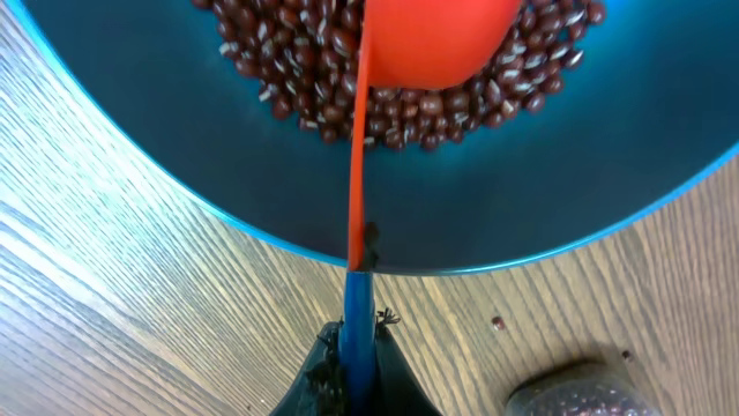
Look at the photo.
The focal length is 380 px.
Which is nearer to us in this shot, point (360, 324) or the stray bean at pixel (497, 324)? point (360, 324)
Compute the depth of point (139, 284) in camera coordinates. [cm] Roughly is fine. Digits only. 21
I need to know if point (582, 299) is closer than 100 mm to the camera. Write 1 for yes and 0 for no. 0
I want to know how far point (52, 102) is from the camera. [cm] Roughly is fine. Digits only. 17
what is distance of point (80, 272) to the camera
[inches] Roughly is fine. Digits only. 8
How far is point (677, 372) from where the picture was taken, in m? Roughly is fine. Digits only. 0.27
